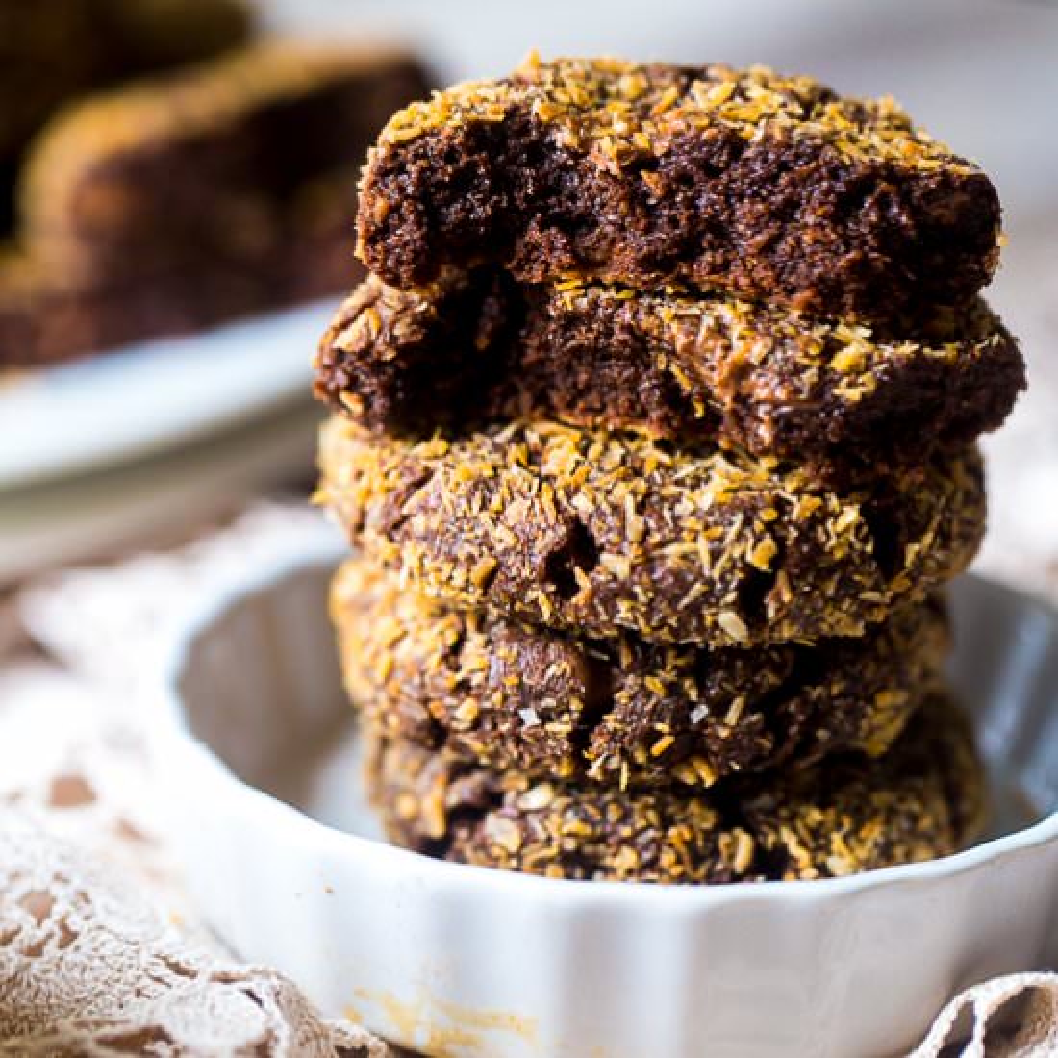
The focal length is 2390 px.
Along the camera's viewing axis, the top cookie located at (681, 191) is 8.9 inches out.
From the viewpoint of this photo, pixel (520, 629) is 9.4 inches away.
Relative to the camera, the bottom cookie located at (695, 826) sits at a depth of 9.6 inches.
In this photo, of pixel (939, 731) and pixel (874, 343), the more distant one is pixel (939, 731).
